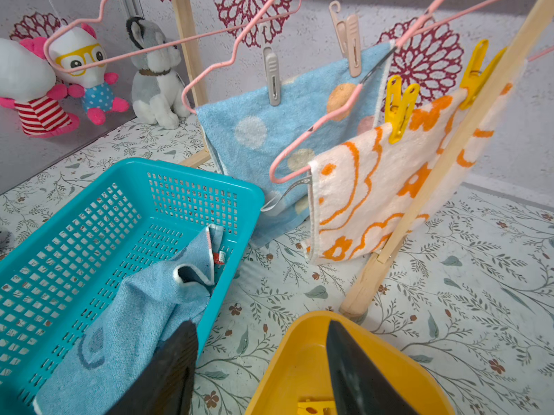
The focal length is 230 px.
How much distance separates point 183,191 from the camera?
0.379m

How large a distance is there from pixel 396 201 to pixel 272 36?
1.508ft

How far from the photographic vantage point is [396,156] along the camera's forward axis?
25.9 centimetres

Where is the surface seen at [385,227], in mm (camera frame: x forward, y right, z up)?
(354, 158, -28)

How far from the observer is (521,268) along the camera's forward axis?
38.9 cm

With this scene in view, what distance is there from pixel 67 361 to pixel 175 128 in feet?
1.770

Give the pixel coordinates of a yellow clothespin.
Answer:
(314, 407)

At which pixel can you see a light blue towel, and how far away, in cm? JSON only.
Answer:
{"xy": [255, 132], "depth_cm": 30.5}

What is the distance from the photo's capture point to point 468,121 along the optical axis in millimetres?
213

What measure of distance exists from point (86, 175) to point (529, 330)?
0.817 metres

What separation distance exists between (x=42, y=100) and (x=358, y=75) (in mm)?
655

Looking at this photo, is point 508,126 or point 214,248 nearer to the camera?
point 214,248

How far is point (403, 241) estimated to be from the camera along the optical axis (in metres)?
0.408

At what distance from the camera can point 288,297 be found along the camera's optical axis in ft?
1.128

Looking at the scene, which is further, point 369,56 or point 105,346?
point 369,56

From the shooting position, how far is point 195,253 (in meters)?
0.356

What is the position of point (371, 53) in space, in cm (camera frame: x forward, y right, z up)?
(28.2, 11.2, 17.1)

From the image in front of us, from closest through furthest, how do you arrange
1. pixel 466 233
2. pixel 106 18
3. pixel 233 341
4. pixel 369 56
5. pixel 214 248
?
pixel 369 56 → pixel 233 341 → pixel 214 248 → pixel 466 233 → pixel 106 18

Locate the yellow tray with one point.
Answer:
[291,359]

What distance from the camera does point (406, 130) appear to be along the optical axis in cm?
23.5
